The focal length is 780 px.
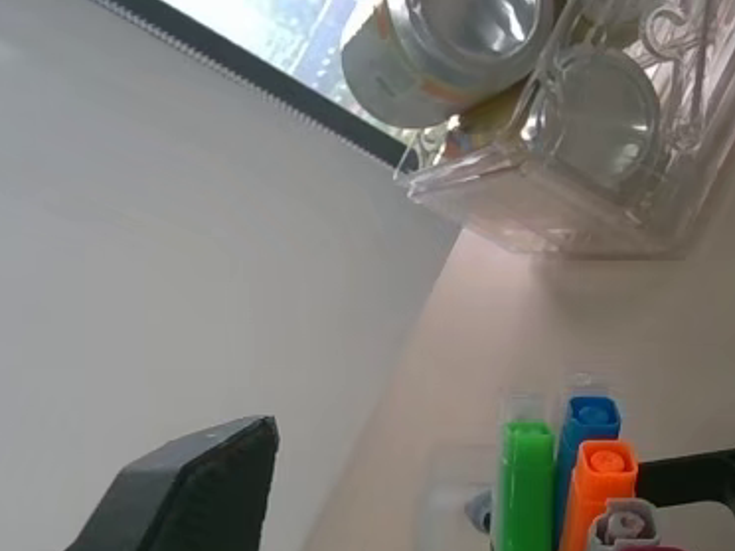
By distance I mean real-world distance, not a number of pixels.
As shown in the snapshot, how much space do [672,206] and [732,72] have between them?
0.155 feet

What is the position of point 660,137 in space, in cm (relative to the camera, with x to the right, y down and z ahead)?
(10.5, -5.0, 27.5)

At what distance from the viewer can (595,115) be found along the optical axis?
274 mm

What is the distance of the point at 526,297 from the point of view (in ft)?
1.160

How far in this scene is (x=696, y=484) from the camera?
16.0 centimetres

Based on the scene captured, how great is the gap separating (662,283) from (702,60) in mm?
73

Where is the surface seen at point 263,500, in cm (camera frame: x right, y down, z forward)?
(-1.3, 2.8, 9.6)

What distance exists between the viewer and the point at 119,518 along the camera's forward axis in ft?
0.230

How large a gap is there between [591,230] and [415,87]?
3.43 inches

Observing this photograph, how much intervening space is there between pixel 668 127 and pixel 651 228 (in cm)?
3.6

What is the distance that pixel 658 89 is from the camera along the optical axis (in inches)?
10.15

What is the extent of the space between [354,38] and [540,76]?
0.288 ft

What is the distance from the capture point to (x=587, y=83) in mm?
263

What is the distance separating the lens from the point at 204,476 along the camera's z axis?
77 mm

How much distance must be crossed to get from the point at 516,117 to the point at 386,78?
0.060 meters

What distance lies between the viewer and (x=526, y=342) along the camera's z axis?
32.6 cm

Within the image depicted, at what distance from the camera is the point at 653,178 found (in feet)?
0.931

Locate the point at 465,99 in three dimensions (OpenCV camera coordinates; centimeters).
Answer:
(3.7, -6.6, 30.0)
